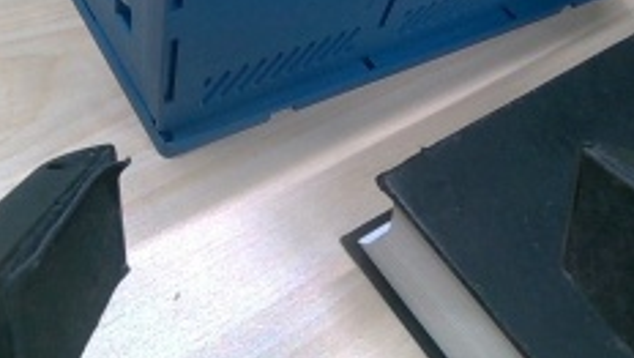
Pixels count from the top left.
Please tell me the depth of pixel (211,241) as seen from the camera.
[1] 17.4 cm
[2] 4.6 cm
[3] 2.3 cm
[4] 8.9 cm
[1] 17.4 cm
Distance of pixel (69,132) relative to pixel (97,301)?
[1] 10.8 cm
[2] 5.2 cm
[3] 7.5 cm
[1] 10.8 cm
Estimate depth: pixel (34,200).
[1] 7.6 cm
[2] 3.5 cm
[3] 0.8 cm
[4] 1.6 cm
[1] 7.6 cm
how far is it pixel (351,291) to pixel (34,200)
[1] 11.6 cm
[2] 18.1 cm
[1] 11.6 cm
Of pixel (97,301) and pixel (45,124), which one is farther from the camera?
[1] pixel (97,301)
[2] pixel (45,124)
[2] pixel (45,124)
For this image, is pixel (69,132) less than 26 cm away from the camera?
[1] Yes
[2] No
[1] Yes
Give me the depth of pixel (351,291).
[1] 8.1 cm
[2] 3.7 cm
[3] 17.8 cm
[3] 17.8 cm
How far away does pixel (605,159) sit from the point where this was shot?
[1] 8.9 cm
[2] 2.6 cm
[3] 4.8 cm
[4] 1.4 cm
[1] 8.9 cm
